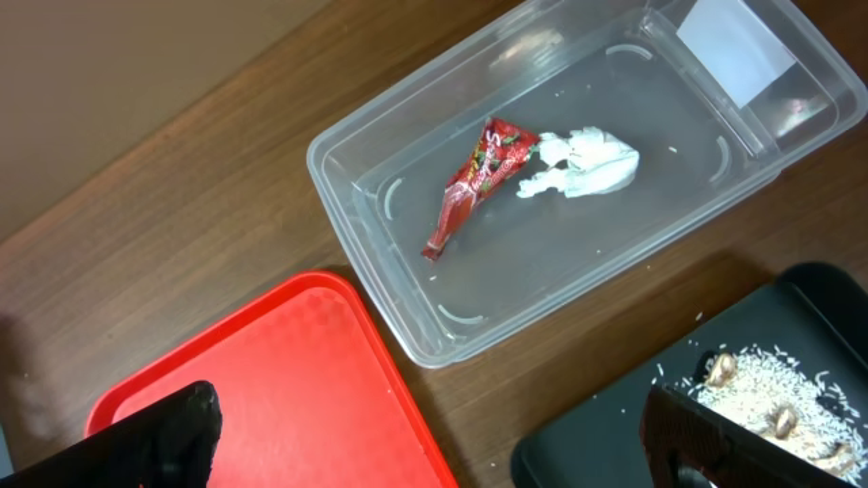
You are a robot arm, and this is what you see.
Tell me if the white tissue seen at column 601, row 157 is further right than the fingers. Yes or no? Yes.
What's the remaining forward stroke to the red wrapper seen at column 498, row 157? About 29.7 cm.
lateral delta fingertips to the red wrapper Right 5.6 cm.
how far do I still have to push forward to be even with the white tissue seen at column 601, row 157 About 27.1 cm.
